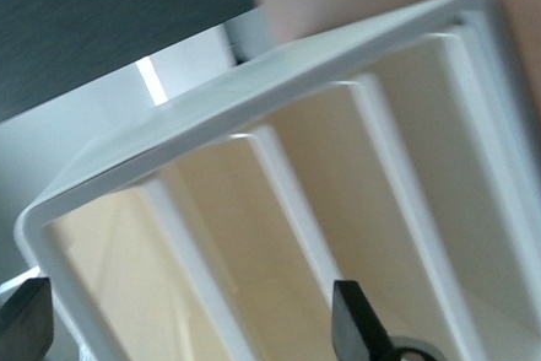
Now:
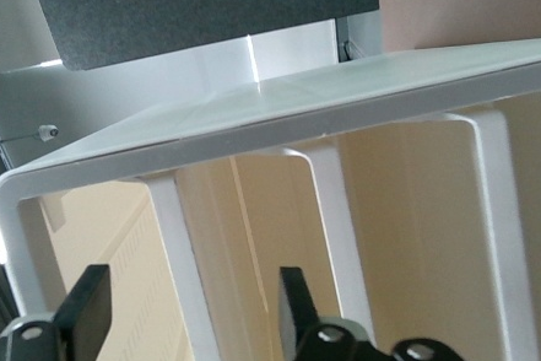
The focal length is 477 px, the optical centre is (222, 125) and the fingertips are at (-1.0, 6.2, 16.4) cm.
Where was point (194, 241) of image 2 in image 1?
[188, 225]
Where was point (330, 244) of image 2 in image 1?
[291, 206]
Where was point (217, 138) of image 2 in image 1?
[182, 139]
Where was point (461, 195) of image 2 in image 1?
[361, 140]
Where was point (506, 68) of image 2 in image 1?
[365, 40]
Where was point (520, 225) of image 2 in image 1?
[410, 159]
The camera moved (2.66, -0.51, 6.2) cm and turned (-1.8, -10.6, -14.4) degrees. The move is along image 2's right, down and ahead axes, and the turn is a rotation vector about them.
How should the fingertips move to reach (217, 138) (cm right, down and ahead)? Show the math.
Same point in image 1: (182, 139)
Lens distortion: small
Without the rotation = (182, 139) rotated by (1.8, 10.6, 14.4) degrees = (269, 125)
Disparity in x = 269 − 217 = 52 px
Pixels from centre = 269 − 222 = 47 px
Depth = (focal length × move right − pixels from centre × move ahead) ÷ disparity = (477 × 2.66 − 47 × 6.2) ÷ 52 = (1268.82 − 291.4) ÷ 52 = 977.42 ÷ 52 = 18.8 cm
Right of the camera = (x − centre x) × depth ÷ focal length = (217 − 222) × 18.8 ÷ 477 = -0.2 cm
Down from the camera = (y − centre y) × depth ÷ focal length = (138 − 125) × 18.8 ÷ 477 = 0.5 cm
Offset = (right, down, depth) − fingertips = (-0.2, 0.5, 18.8) − (-1.0, 6.2, 16.4) = (0.8, -5.7, 2.4) cm
Between the fingers? no
